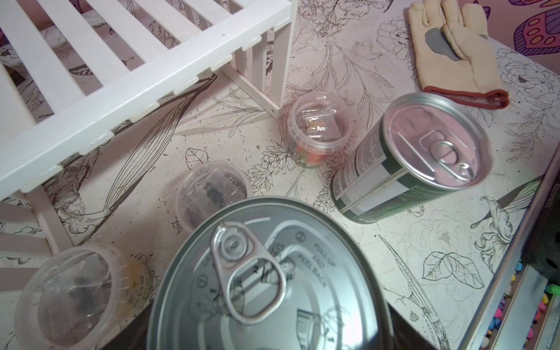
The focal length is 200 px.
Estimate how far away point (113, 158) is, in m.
0.254
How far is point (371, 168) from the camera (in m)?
0.160
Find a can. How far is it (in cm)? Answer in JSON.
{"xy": [421, 157], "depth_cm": 13.5}
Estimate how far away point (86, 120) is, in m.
0.108
